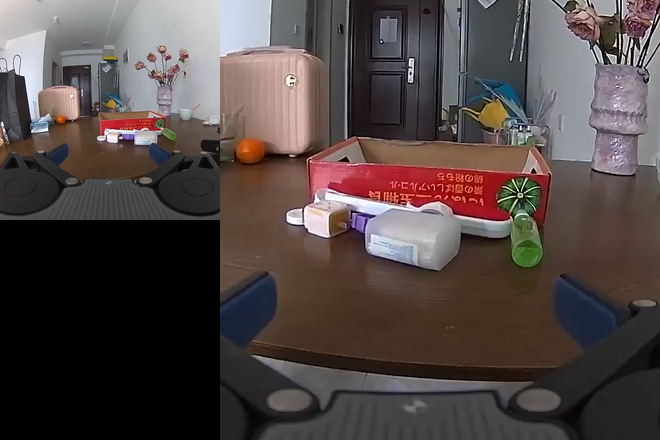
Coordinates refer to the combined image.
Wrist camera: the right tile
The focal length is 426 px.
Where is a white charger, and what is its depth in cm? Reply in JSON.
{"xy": [327, 218], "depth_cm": 48.1}
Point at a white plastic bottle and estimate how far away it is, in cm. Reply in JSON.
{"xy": [414, 239], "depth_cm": 41.4}
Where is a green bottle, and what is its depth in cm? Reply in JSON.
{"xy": [526, 241], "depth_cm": 41.7}
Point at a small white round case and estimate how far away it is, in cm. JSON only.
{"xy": [297, 216], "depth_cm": 53.0}
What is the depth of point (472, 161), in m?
0.754
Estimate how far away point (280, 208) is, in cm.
58.8
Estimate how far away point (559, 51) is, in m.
2.243
